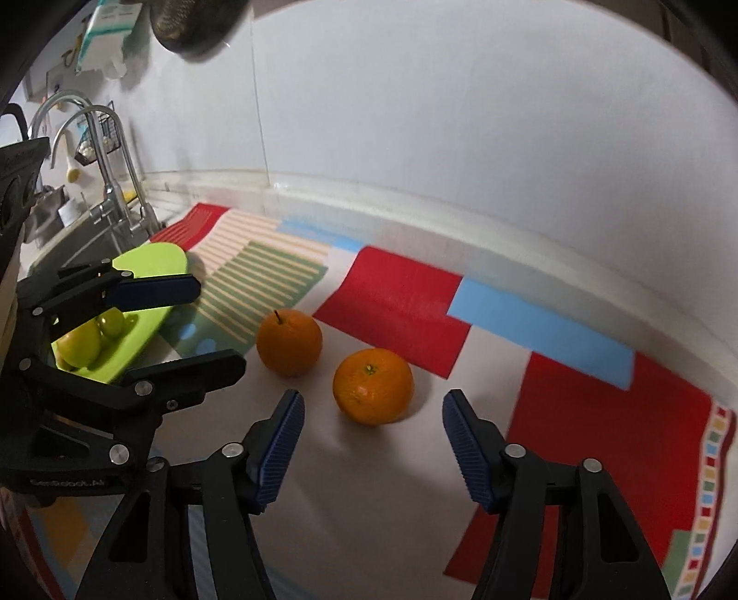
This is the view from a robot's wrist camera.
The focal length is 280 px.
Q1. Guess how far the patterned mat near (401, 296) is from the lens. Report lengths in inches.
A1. approx. 8.2 inches

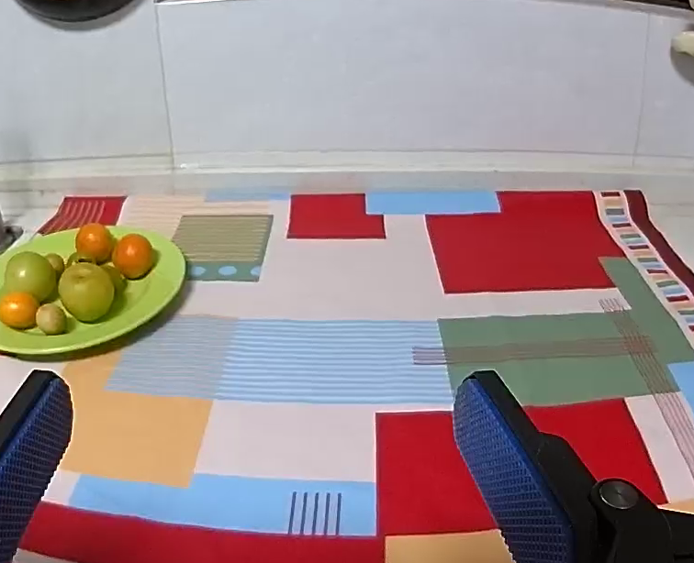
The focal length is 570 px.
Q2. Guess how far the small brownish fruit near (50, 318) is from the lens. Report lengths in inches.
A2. approx. 16.6 inches

